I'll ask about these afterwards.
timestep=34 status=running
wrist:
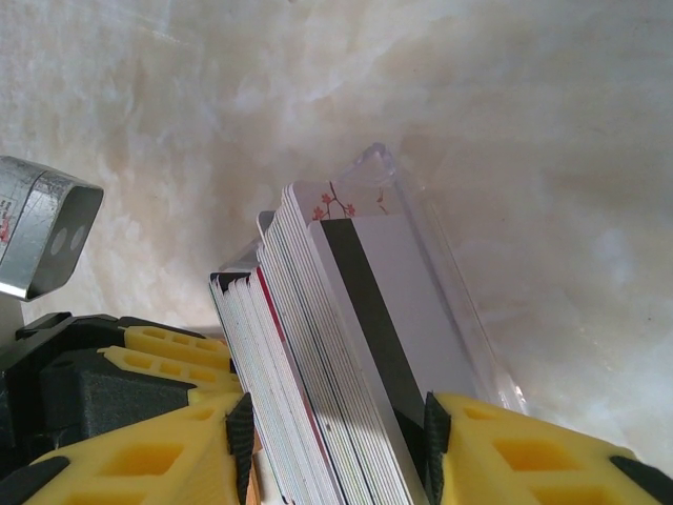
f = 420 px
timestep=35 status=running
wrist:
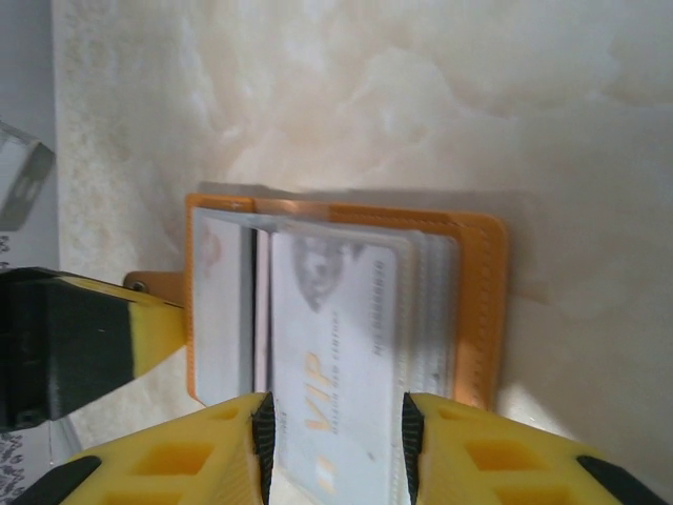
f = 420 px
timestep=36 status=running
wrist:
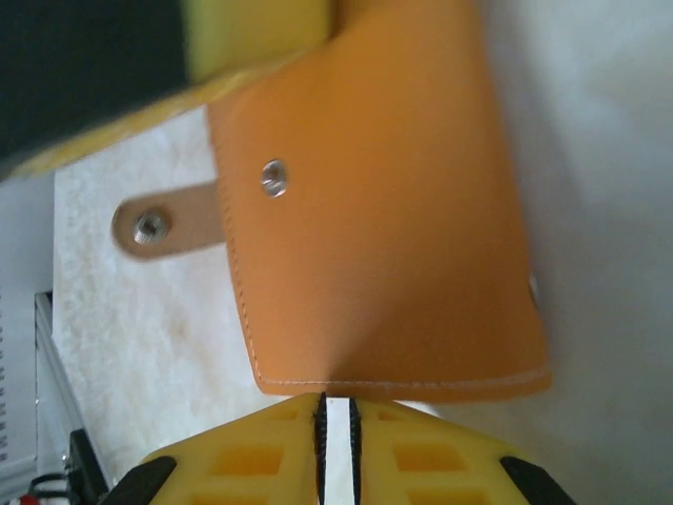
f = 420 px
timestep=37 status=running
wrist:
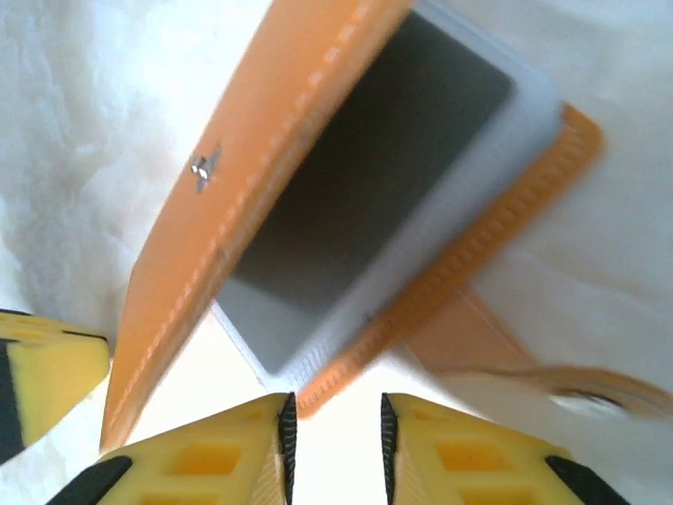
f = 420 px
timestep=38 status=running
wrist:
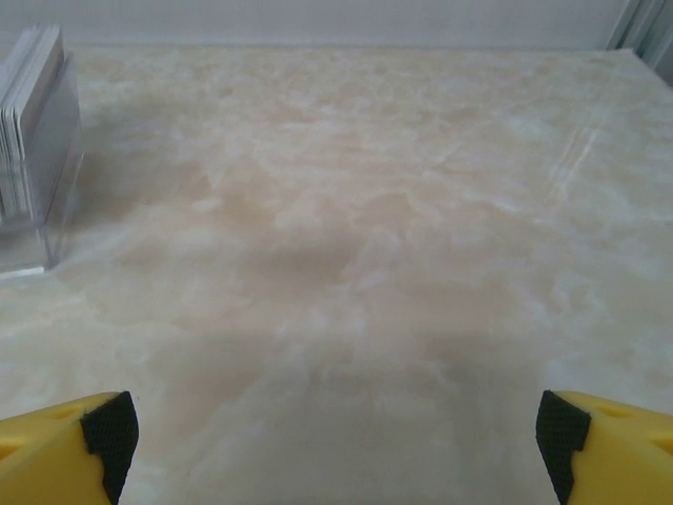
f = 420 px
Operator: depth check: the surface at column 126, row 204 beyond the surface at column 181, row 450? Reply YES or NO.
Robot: YES.
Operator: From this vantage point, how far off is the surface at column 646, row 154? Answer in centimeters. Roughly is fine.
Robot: 28 centimeters.
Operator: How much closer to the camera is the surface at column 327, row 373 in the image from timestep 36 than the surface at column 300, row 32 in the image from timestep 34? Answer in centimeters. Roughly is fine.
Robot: 8 centimeters.
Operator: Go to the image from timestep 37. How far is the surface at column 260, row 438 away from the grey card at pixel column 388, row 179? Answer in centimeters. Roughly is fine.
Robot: 7 centimeters.
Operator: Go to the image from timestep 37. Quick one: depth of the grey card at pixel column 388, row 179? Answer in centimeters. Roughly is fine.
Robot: 10 centimeters.
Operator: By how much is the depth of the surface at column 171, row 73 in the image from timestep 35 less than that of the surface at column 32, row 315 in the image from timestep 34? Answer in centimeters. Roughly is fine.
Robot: 23 centimeters.
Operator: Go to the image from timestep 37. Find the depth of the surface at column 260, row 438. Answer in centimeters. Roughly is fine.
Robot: 7 centimeters.
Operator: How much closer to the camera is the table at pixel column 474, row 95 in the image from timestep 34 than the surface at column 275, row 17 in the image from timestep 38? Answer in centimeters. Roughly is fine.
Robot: 25 centimeters.
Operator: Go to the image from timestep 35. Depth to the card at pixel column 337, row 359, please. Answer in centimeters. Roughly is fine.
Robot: 12 centimeters.
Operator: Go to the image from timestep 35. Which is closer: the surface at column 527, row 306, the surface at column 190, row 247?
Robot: The surface at column 527, row 306.
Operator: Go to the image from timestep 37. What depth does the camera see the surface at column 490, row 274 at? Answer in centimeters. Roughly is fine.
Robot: 9 centimeters.
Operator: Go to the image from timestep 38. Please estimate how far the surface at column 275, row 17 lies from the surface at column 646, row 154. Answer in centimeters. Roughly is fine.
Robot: 34 centimeters.
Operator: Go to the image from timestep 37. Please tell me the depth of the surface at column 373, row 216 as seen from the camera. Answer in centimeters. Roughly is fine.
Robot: 11 centimeters.
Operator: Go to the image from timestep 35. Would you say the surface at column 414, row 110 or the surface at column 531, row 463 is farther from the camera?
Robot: The surface at column 414, row 110.
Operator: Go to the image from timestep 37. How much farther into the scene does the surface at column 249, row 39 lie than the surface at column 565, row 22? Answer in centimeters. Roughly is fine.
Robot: 4 centimeters.
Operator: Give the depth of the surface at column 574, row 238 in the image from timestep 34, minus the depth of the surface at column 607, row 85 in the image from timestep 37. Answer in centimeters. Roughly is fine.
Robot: 5 centimeters.
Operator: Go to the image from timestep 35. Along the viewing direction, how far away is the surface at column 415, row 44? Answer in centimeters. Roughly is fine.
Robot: 11 centimeters.
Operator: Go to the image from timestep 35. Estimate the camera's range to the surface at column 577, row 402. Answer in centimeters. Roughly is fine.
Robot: 9 centimeters.
